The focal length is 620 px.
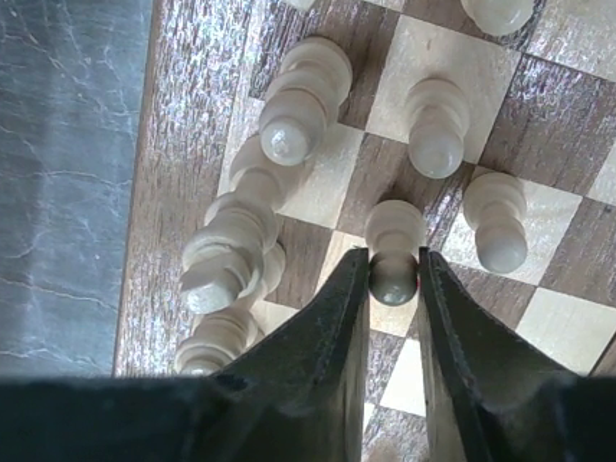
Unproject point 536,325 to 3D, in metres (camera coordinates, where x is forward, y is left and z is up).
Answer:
(0.177, -0.067, -0.028)

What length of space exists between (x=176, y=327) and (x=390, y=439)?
3.17 inches

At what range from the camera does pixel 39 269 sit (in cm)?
23.0

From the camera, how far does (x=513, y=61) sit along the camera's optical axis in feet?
0.45

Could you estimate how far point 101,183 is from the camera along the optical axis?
206 mm

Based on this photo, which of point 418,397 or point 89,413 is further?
point 418,397

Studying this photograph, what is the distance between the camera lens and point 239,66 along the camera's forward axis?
151mm

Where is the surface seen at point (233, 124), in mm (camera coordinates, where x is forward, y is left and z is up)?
(160, 18, 27)

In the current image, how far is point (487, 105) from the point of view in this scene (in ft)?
0.47

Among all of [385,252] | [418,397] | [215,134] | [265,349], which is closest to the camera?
[265,349]

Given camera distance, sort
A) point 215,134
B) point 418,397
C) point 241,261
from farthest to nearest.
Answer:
1. point 418,397
2. point 215,134
3. point 241,261

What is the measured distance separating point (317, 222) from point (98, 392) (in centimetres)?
13.6

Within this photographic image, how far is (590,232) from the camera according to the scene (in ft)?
0.52

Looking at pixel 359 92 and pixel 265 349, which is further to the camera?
pixel 359 92

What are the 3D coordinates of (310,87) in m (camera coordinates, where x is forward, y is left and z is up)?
(0.123, -0.001, 0.029)

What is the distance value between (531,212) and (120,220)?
0.432 ft

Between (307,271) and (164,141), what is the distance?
5.2 centimetres

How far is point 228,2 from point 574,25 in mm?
79

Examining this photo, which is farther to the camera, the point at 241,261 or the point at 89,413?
the point at 241,261

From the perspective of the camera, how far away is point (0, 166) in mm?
209

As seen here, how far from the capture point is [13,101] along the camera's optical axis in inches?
7.68

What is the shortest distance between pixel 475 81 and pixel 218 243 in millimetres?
70

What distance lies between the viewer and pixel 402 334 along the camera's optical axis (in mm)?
187
